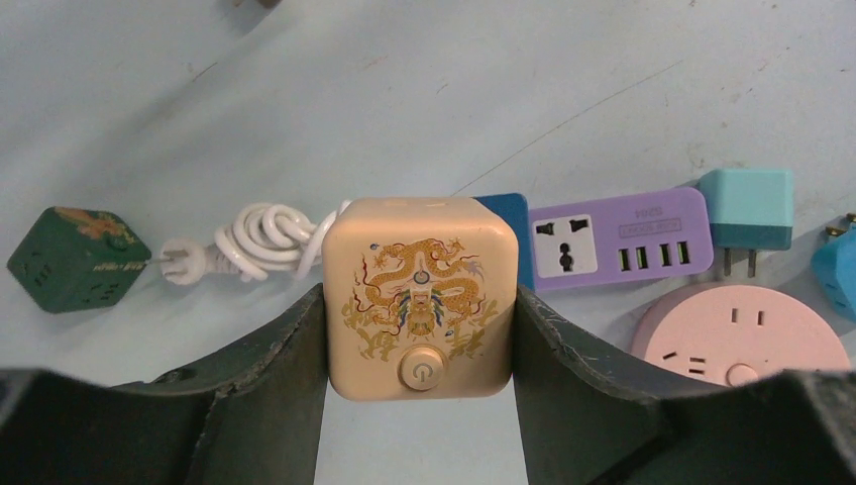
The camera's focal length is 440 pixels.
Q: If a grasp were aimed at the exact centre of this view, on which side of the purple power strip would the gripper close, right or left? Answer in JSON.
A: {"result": "left"}
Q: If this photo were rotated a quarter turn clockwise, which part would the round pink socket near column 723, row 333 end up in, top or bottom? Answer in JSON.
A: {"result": "bottom"}
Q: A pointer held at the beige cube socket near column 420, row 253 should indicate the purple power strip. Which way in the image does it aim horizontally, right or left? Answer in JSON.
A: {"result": "right"}
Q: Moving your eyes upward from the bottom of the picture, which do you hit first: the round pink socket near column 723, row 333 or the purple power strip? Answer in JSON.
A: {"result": "the round pink socket"}
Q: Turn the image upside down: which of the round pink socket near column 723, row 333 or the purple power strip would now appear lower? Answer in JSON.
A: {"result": "the purple power strip"}
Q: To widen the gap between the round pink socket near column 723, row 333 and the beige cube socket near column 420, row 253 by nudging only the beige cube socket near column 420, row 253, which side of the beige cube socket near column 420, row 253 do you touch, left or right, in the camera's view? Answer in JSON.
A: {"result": "right"}
